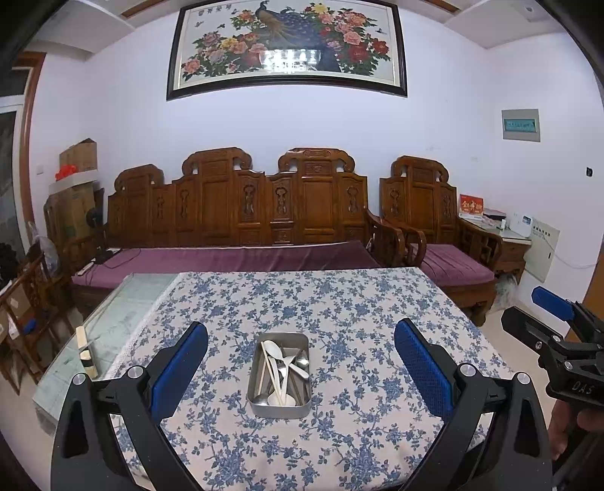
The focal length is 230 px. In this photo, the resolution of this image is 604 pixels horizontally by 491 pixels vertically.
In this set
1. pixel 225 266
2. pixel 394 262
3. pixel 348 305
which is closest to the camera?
pixel 348 305

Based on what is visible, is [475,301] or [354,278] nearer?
[354,278]

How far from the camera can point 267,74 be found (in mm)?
1251

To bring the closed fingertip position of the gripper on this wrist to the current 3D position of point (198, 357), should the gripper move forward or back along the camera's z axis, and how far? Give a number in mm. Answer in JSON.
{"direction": "back", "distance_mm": 30}

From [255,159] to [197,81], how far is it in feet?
2.671

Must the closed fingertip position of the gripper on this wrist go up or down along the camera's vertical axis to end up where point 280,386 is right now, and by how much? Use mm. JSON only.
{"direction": "down", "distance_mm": 241}

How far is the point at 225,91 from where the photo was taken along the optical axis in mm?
1287

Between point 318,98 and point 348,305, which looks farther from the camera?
point 318,98

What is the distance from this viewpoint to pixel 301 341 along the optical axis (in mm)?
551

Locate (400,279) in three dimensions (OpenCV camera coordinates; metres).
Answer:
(0.408, 0.092, 0.892)

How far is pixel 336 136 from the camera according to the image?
145.5 centimetres

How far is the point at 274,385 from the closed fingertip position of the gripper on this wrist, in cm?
38.9

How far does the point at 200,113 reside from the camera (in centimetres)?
133.6

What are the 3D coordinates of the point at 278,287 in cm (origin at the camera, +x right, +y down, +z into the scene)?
(-8.3, 11.3, 84.2)

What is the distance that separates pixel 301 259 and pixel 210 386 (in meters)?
0.952

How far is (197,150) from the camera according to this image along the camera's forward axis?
1437 millimetres

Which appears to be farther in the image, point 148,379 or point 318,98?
point 318,98

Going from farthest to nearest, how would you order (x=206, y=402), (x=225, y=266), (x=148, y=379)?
1. (x=225, y=266)
2. (x=206, y=402)
3. (x=148, y=379)

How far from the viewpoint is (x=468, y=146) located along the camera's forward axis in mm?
1443

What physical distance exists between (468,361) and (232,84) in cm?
195.3

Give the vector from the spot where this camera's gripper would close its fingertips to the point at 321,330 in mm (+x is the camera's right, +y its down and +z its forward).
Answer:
(57, 172, 503)

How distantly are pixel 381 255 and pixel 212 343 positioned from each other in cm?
102.6

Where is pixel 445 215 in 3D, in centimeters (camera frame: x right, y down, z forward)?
(114.1, -33.0, 157.2)

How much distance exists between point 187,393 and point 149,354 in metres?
0.185

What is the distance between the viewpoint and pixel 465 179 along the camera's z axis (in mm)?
1533

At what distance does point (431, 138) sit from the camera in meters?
1.443

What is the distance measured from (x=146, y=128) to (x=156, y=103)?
21.5 cm
